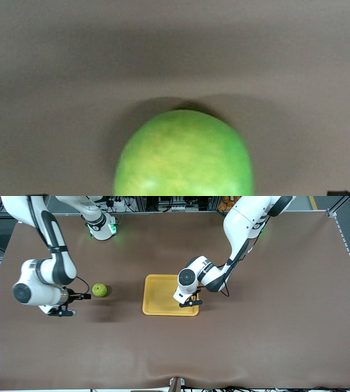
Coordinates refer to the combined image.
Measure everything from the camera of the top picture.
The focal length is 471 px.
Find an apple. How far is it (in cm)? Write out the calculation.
Location: (183, 180)
Edges: (117, 166), (254, 193)
Size in the image = sqrt((254 - 117)^2 + (193 - 166)^2) = 140 px
Real size ≈ 7.8 cm
Depth = focal length * real size / size in the image = 471 * 7.8 / 140 = 26.2 cm
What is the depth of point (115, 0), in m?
0.274
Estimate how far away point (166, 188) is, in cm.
24.8
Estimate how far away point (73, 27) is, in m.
0.282
